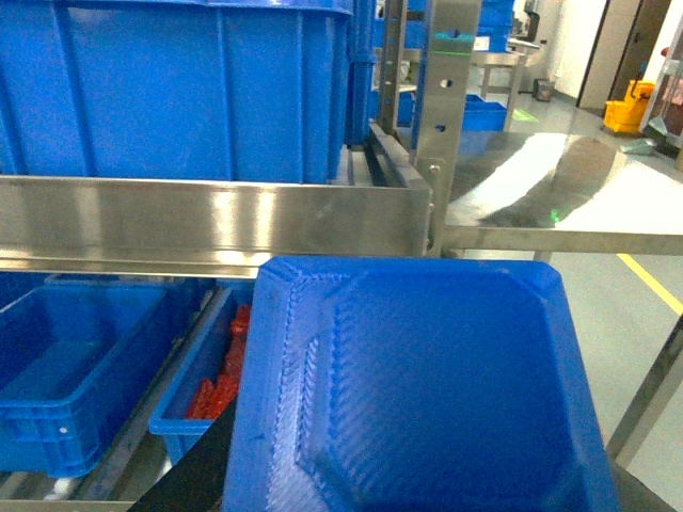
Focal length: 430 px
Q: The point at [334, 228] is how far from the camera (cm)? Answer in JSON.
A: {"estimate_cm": 41.2}
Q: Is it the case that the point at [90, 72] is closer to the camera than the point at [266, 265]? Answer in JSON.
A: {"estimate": false}
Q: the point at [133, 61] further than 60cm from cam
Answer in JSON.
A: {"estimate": false}
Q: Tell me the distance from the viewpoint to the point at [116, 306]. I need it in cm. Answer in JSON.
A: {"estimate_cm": 105.1}
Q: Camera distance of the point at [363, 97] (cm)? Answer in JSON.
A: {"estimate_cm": 84.2}
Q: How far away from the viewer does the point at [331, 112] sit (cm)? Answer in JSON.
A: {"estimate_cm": 39.7}
